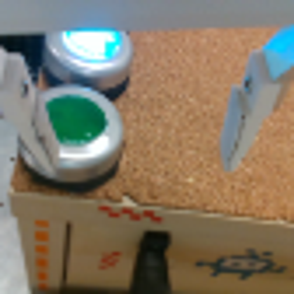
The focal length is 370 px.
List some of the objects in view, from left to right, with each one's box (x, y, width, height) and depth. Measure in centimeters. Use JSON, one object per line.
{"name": "green silver round button", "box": [21, 88, 101, 94], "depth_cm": 23.7}
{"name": "blue lit round button", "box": [42, 32, 91, 59], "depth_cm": 27.2}

